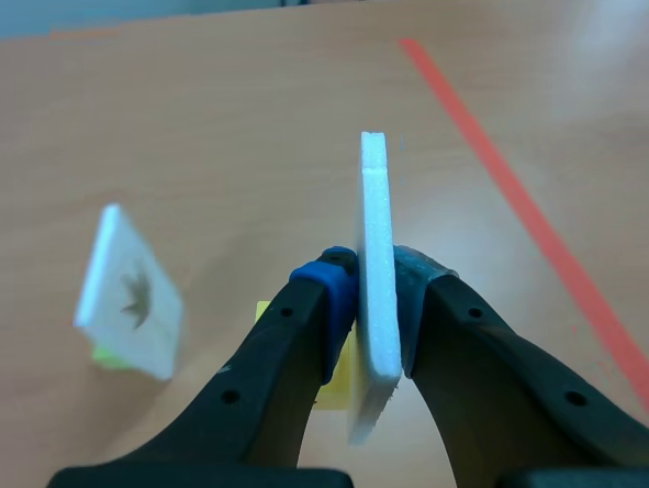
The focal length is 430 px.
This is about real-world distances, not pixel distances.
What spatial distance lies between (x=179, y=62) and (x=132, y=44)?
6.1cm

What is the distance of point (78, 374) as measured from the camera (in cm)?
24.3

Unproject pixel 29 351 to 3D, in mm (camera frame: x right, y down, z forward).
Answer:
(-171, 62, 250)

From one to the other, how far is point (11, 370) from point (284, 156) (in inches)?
8.92

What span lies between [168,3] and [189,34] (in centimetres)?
47.2

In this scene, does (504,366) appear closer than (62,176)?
Yes

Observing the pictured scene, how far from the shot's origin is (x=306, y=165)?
1.118 feet

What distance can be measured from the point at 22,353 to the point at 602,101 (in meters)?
0.504

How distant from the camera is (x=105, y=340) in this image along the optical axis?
0.169m

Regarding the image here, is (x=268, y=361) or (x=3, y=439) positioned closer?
(x=268, y=361)

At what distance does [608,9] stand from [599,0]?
22 mm

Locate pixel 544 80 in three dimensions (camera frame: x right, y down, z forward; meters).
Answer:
(0.216, -0.161, 0.417)

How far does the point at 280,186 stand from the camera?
0.328 metres

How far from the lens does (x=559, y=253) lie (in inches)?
11.67

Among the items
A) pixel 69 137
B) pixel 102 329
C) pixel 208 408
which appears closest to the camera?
pixel 208 408

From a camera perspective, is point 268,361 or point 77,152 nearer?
point 268,361

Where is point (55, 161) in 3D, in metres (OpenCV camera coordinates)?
(-0.211, -0.065, 0.340)

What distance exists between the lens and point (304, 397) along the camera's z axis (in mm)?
88

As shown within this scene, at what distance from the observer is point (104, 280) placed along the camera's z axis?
0.171 meters

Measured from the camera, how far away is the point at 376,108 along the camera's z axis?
1.261 ft

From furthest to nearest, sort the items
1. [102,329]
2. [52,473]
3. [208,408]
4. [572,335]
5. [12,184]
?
1. [12,184]
2. [572,335]
3. [52,473]
4. [102,329]
5. [208,408]

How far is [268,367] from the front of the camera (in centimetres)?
7.2

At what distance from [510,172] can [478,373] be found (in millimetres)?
301
